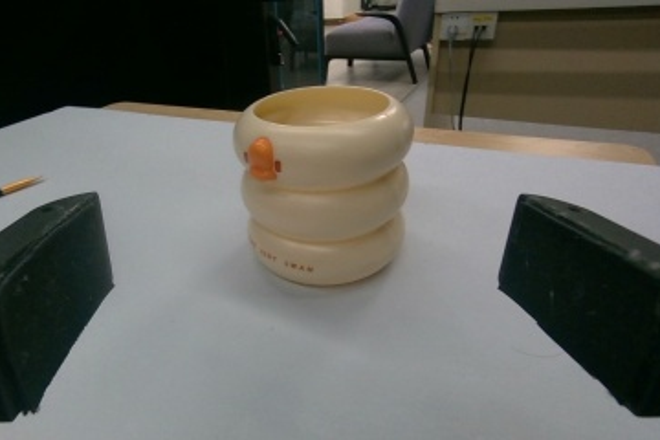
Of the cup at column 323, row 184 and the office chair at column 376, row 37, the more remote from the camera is the office chair.
